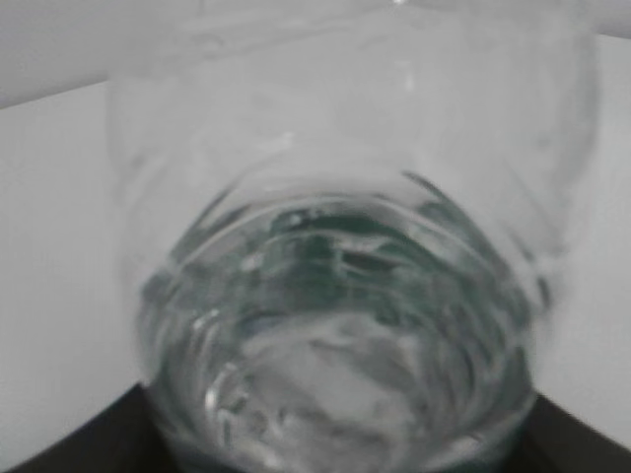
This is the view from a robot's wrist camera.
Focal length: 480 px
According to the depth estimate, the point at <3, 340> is 177 mm from the camera.
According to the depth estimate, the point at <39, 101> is 351 mm from the camera.
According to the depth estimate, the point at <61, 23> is 358 mm from the camera.
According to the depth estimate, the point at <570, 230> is 256 mm from the camera.
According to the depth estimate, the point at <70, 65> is 377 mm from the camera.
